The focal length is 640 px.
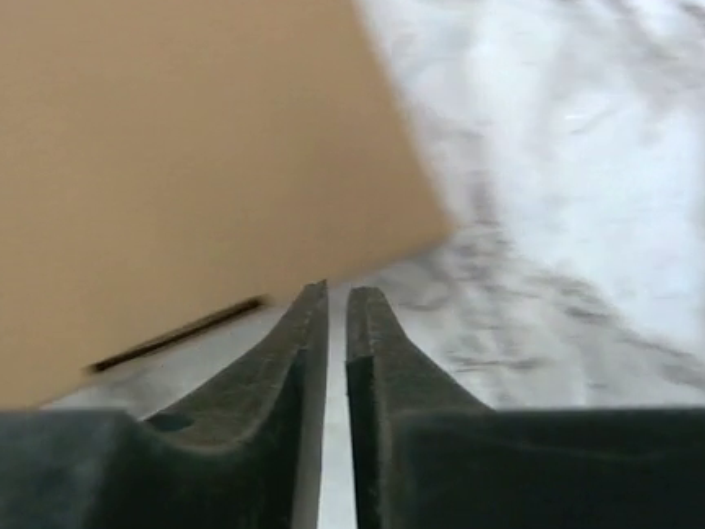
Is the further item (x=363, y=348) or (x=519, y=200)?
(x=519, y=200)

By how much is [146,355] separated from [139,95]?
0.081 metres

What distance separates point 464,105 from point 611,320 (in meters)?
0.102

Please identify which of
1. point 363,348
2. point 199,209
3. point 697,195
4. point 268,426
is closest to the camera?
point 268,426

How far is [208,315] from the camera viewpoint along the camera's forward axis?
200mm

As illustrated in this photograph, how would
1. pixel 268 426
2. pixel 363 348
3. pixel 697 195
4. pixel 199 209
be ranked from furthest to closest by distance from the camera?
pixel 697 195, pixel 199 209, pixel 363 348, pixel 268 426

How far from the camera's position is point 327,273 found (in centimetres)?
19.6

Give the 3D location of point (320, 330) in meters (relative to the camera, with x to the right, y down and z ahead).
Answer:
(-0.006, 0.012, 0.117)

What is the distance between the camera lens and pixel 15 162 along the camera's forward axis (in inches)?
8.04

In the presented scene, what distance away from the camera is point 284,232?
0.197m

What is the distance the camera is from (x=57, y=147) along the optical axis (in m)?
0.203

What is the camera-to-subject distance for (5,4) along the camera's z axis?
0.669 ft

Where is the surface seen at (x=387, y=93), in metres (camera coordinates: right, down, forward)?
(0.011, -0.052, 0.193)

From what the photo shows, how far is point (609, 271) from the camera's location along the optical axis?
24.7 cm

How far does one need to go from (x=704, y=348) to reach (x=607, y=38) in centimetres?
12.6

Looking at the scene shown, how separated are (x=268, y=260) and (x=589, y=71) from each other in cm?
14.9

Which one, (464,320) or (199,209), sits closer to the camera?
(199,209)

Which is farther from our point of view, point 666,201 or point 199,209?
point 666,201

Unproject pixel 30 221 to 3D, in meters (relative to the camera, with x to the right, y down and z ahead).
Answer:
(-0.102, -0.014, 0.204)

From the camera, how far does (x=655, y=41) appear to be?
0.244m

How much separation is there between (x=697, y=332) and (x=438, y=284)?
3.96 inches

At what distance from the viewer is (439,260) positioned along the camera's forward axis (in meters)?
0.253

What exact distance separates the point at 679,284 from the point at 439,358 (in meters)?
0.097
